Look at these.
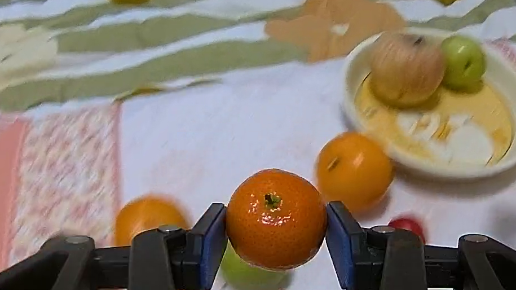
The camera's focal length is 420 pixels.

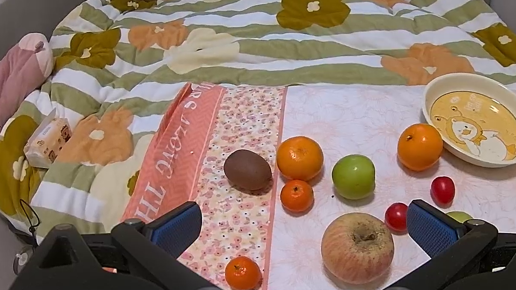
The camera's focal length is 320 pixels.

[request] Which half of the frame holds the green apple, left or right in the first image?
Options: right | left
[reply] right
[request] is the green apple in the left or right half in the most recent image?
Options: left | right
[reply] right
